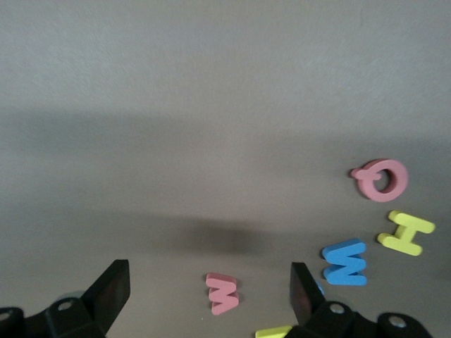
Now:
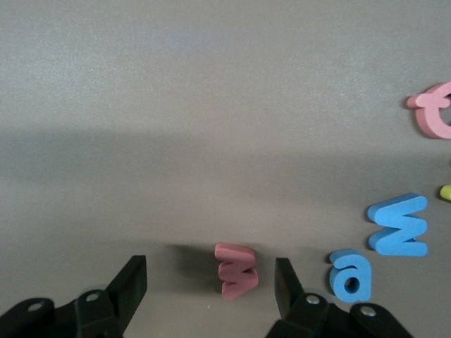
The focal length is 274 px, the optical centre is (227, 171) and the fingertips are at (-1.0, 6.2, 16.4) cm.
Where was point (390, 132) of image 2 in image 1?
[338, 193]
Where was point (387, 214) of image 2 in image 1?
[336, 255]
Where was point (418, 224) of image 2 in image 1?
[359, 263]
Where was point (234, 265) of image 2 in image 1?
[221, 291]
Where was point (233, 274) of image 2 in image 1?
[220, 296]
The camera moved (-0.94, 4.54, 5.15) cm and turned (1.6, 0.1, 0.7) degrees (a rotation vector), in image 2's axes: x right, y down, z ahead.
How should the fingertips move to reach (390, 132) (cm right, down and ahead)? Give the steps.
In image 1: (338, 193)
Lens distortion: small
Corrected for the turn = (338, 193) rotated by (-1.6, -0.1, -0.7) degrees = (338, 199)
Disparity in y = 199 - 132 = 67 px
Pixels from centre = 199 - 171 = 28 px
Depth = (focal length * move down - pixels from centre * move ahead) / disparity = (274 * 4.54 - 28 * 5.15) / 67 = (1243.96 - 144.2) / 67 = 1099.76 / 67 = 16.4 cm
Right of the camera = (x - centre x) * depth / focal length = (390 - 227) * 16.4 / 274 = 9.8 cm
Down from the camera = (y - centre y) * depth / focal length = (132 - 171) * 16.4 / 274 = -2.3 cm
Offset = (right, down, depth) - fingertips = (9.8, -2.3, 16.4) - (-1.0, 6.2, 16.4) = (10.8, -8.5, 0.0) cm
If I closed now, would that point be between the fingertips? no
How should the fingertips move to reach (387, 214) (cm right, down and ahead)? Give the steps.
In image 1: (336, 255)
Lens distortion: small
Corrected for the turn = (336, 255) rotated by (-1.6, -0.1, -0.7) degrees = (337, 262)
Disparity in x = 337 - 387 = -50 px
Pixels from centre = 337 - 227 = 110 px
Depth = (focal length * move right - pixels from centre * move ahead) / disparity = (274 * (-0.94) - 110 * 5.15) / (-50) = (-257.56 - 566.5) / (-50) = -824.06 / (-50) = 16.5 cm
Right of the camera = (x - centre x) * depth / focal length = (387 - 227) * 16.5 / 274 = 9.6 cm
Down from the camera = (y - centre y) * depth / focal length = (214 - 171) * 16.5 / 274 = 2.6 cm
Offset = (right, down, depth) - fingertips = (9.6, 2.6, 16.5) - (-1.0, 6.2, 16.4) = (10.6, -3.6, 0.1) cm
If I closed now, would that point be between the fingertips? no
